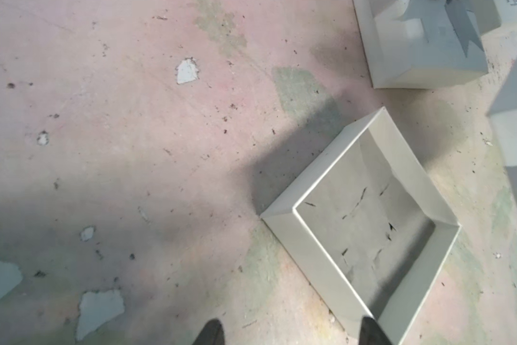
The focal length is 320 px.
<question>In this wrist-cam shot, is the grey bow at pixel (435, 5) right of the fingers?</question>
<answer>Yes</answer>
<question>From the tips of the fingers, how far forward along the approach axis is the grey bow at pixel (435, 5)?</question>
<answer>13.4cm</answer>
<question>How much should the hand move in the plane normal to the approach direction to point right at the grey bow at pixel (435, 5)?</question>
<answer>Right by 8.3cm, up by 6.9cm</answer>
